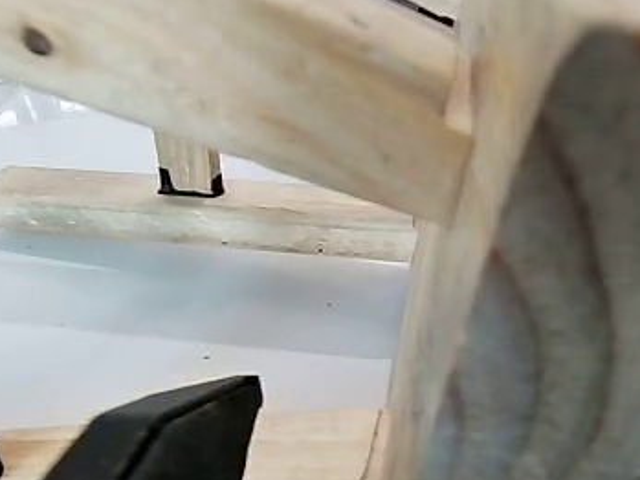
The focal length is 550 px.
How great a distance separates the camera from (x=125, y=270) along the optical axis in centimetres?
28.5

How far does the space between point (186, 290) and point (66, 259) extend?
0.215 feet

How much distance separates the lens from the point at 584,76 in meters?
0.038

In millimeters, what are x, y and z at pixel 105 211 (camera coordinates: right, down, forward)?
(-107, -12, 313)

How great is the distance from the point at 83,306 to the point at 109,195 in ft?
0.272

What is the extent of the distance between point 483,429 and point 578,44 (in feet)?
0.125

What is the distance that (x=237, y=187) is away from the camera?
12.86 inches

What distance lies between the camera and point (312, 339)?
237 mm

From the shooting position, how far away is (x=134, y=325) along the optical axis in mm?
248

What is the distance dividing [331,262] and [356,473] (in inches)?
6.21

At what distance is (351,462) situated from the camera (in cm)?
14.4

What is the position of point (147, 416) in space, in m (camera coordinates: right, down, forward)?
(-0.022, 0.023, 0.072)

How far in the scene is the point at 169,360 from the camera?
0.749 feet

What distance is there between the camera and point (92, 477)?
2.42 inches

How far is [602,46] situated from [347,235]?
0.253 meters

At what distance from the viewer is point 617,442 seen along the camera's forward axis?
52mm

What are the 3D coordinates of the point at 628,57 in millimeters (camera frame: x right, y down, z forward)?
(20, -12, 37)

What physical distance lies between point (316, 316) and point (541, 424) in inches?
7.86
